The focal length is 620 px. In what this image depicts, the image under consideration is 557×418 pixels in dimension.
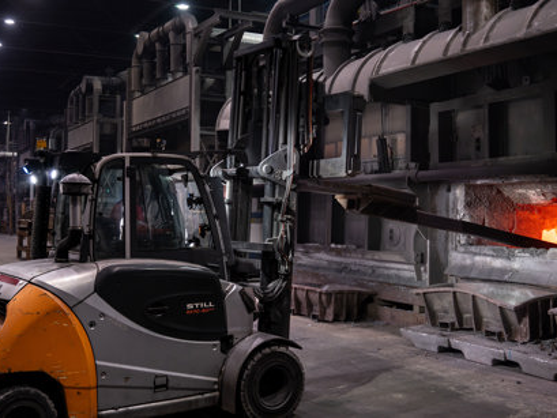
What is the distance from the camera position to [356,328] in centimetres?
918

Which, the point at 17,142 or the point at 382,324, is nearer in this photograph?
the point at 382,324

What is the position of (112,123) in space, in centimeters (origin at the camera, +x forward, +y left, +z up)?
(2239, 592, 307)

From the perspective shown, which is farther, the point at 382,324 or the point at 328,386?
the point at 382,324

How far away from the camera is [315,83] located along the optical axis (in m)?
6.07

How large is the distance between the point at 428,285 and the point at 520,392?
3294 mm

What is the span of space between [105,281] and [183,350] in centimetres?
79

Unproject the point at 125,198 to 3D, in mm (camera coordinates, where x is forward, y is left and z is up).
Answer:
(4666, 1134, 81)

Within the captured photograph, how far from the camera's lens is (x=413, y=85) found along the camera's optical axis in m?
9.40

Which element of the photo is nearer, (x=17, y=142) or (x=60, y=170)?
(x=60, y=170)

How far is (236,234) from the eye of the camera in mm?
6229

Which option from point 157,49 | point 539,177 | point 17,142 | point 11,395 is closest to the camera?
point 11,395

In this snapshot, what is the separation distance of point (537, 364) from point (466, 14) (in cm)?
431

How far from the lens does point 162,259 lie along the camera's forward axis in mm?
4945

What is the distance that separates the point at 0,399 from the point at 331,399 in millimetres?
2878

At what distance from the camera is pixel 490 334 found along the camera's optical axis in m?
7.30

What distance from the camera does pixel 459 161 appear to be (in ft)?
29.6

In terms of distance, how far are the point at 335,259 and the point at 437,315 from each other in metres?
3.54

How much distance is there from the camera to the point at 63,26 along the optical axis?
66.9 ft

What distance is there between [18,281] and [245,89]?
121 inches

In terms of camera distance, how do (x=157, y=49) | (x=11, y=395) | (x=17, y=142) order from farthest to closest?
(x=17, y=142) > (x=157, y=49) > (x=11, y=395)

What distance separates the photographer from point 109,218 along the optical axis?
488 cm

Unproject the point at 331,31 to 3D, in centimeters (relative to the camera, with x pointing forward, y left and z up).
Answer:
(1070, -92, 307)
